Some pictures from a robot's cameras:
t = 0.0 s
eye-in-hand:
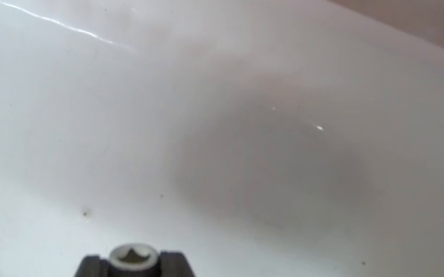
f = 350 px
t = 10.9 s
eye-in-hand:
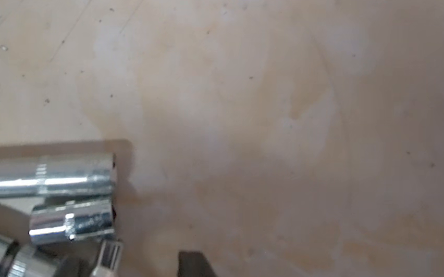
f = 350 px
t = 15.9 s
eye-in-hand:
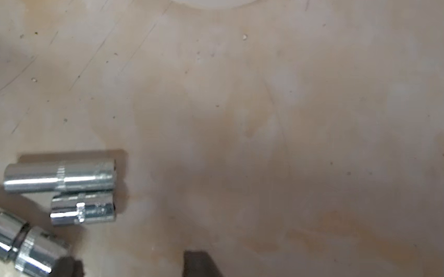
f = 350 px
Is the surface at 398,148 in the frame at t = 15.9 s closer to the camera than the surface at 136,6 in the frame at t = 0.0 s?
No
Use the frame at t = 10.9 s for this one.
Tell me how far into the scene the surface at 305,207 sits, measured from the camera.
12.5 cm
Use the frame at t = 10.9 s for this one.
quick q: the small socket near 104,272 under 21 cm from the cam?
Yes
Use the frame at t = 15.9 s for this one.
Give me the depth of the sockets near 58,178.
13.7 cm
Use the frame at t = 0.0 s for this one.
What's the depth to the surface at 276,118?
15.7 cm
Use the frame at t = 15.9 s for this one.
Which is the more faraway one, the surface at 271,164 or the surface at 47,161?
The surface at 271,164
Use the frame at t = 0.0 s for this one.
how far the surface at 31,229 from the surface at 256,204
9.4 cm
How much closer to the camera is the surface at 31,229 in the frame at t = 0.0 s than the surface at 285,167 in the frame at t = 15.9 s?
2.8 cm
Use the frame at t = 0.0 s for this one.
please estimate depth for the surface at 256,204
15.9 cm
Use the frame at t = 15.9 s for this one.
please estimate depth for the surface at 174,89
15.5 cm
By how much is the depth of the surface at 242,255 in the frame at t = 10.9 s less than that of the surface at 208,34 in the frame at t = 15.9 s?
3.6 cm
